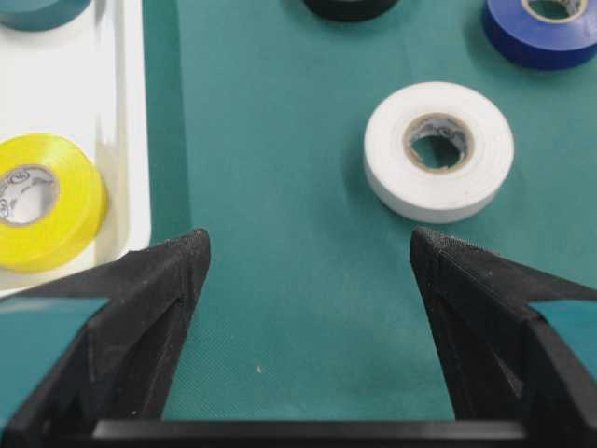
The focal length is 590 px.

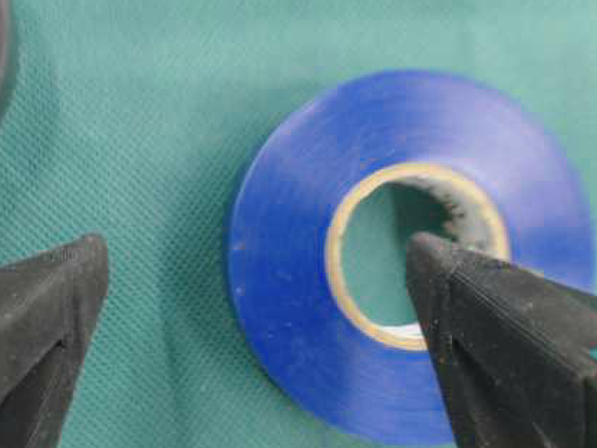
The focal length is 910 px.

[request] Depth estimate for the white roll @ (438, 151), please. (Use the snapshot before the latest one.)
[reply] Roughly 32.9 cm
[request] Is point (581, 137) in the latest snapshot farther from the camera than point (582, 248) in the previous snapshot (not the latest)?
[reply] Nope
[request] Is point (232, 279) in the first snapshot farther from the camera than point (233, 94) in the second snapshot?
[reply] Yep
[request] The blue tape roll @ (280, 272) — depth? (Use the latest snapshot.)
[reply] Roughly 17.6 cm
